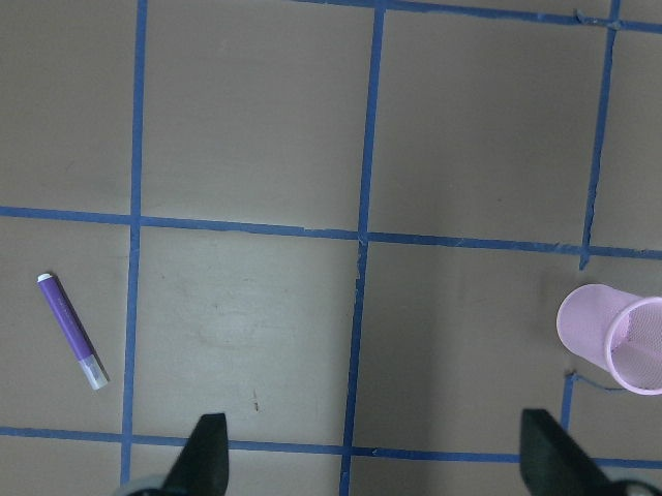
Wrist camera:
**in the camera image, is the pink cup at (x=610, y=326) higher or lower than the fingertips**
higher

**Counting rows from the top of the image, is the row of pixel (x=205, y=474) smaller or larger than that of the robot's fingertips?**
larger

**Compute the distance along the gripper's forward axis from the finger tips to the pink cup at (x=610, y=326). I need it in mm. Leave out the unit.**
263

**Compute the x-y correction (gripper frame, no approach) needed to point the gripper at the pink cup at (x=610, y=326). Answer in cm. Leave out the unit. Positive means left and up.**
-23.1, -4.0

